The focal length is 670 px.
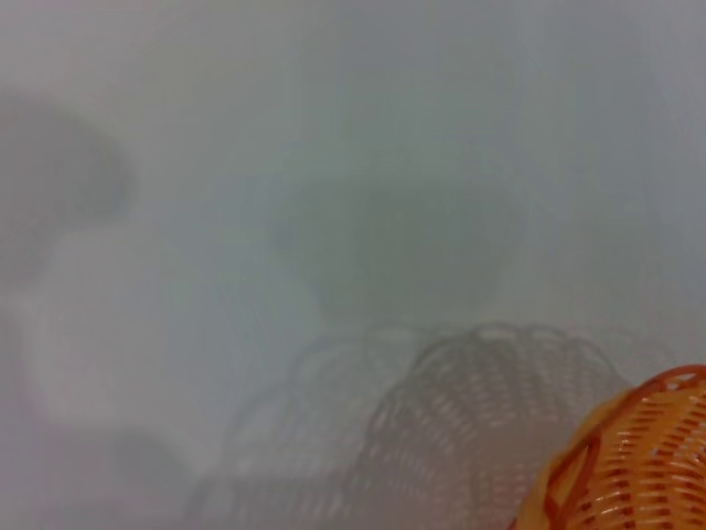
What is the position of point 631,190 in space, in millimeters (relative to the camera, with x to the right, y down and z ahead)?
(145, -39, 343)

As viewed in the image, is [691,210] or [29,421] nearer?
[29,421]

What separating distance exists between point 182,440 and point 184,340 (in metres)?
0.03

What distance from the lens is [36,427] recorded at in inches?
6.58

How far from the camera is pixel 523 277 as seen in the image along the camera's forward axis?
0.930ft

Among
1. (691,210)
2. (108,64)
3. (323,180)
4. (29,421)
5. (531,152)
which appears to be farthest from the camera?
(691,210)

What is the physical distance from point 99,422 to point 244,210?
0.248 ft

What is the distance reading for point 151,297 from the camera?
0.19 metres

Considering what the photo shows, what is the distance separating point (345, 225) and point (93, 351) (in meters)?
0.10

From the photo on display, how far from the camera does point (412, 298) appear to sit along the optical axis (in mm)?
247

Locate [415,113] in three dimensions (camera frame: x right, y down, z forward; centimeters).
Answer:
(2.7, -6.1, 26.4)

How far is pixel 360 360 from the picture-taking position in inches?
8.97

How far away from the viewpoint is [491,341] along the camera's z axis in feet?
0.87

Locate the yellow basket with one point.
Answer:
[629,464]

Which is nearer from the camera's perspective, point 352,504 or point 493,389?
point 352,504

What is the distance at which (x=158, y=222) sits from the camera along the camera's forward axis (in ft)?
0.64

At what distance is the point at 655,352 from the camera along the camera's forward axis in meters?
0.33

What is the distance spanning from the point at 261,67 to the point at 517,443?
17.0 centimetres
